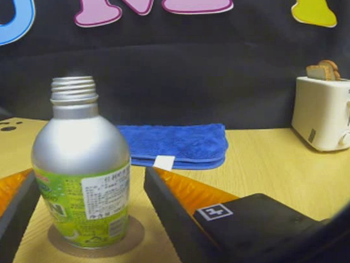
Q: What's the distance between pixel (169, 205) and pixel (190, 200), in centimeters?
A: about 1.3 cm
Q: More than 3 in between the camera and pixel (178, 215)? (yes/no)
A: yes
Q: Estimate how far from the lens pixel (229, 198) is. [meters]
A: about 0.116 m
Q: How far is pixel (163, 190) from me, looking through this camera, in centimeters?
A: about 12.3 cm
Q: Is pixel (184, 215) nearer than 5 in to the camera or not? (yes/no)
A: yes
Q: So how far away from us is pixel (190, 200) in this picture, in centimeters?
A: about 11.4 cm
